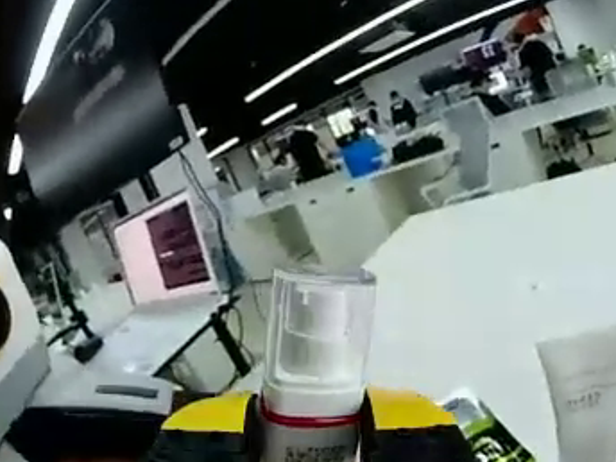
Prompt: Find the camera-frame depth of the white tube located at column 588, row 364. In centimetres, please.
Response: It's 15.8 centimetres away.

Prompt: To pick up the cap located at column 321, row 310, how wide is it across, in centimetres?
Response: That'd be about 2.7 centimetres.

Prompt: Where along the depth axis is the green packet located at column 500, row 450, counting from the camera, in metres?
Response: 0.294 metres from the camera.

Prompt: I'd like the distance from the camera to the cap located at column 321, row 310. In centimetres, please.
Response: The cap located at column 321, row 310 sits about 9.5 centimetres away.

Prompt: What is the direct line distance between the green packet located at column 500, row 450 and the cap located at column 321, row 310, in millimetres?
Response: Around 337 millimetres.

